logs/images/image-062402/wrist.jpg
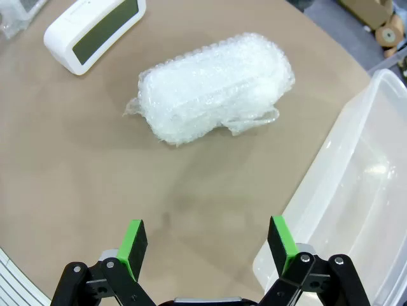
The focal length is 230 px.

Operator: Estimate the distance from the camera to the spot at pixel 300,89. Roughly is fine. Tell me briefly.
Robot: Estimated at 0.31 m.
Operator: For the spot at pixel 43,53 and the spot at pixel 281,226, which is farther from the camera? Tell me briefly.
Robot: Looks like the spot at pixel 43,53.
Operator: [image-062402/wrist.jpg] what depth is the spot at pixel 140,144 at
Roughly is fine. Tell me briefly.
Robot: Depth: 0.26 m.
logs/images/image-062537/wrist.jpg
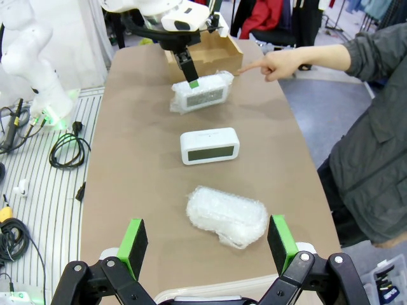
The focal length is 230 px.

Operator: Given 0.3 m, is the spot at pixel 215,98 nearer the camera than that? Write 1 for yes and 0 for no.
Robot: 0
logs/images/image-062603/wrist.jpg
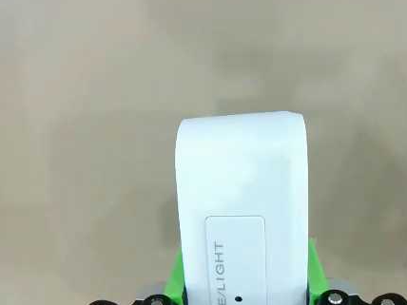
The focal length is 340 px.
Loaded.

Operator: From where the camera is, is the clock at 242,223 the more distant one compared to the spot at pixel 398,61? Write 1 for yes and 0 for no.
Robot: 0
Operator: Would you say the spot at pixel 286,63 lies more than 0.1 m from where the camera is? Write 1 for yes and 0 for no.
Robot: 1
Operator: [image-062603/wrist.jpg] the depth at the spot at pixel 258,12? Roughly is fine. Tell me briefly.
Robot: About 0.21 m.
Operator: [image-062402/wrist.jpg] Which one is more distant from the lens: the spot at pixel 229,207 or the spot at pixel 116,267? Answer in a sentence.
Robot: The spot at pixel 229,207 is the more distant one.
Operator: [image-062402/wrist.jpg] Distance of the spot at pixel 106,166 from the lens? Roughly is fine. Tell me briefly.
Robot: Depth: 0.25 m.
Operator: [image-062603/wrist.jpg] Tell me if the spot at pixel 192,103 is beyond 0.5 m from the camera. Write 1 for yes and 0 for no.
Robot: 0
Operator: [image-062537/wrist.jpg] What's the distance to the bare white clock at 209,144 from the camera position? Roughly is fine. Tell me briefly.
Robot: 0.52 m or so.
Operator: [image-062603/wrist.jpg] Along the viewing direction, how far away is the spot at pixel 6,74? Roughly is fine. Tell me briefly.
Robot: Maybe 0.24 m.
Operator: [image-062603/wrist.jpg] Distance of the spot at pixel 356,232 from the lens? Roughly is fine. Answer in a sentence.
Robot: The camera is 0.22 m from the spot at pixel 356,232.
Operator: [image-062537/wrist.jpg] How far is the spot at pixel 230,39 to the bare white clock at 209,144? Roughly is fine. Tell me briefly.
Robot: About 0.46 m apart.
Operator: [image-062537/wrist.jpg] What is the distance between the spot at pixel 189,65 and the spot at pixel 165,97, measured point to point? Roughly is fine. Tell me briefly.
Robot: Approximately 0.24 m.
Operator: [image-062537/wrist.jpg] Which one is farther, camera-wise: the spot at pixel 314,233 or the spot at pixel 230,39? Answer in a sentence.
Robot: It would be the spot at pixel 230,39.
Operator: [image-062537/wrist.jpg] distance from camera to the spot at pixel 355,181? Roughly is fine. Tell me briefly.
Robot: Maybe 0.56 m.
